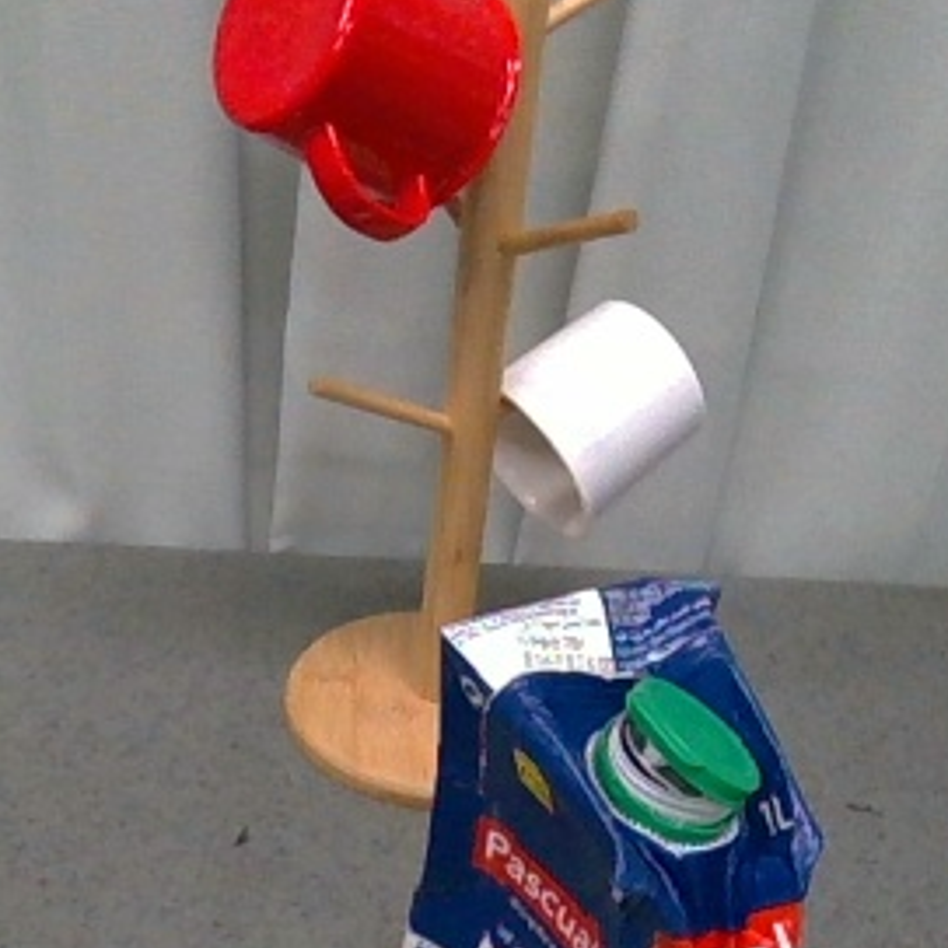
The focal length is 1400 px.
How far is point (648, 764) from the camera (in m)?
0.260
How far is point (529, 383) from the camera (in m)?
0.514
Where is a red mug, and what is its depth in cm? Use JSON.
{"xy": [379, 64], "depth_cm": 39.6}
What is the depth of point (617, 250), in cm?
61.7
